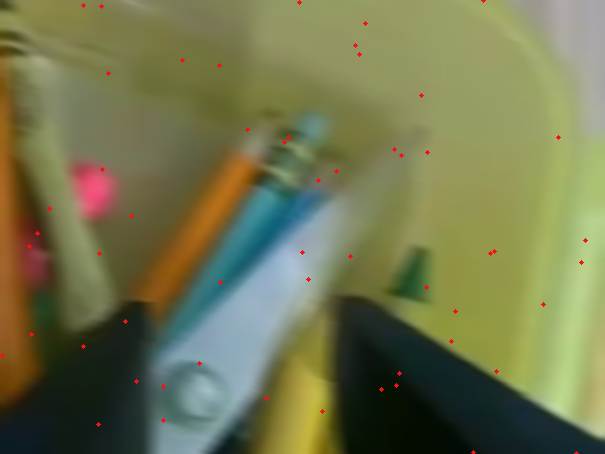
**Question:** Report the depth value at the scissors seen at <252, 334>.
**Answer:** approx. 14.3cm

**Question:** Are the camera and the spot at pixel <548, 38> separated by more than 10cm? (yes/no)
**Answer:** yes

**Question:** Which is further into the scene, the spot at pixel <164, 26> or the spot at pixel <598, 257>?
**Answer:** the spot at pixel <598, 257>

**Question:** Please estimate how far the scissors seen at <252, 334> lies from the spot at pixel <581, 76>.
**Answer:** approx. 11.6cm

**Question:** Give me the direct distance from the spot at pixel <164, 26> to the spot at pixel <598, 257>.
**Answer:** approx. 11.0cm

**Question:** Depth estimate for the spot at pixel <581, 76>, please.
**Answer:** approx. 21.1cm

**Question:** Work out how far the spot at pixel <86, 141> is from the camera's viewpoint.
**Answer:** approx. 15.7cm

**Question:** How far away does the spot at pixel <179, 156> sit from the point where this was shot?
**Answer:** approx. 16.4cm

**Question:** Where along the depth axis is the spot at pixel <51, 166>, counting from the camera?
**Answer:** approx. 13.2cm

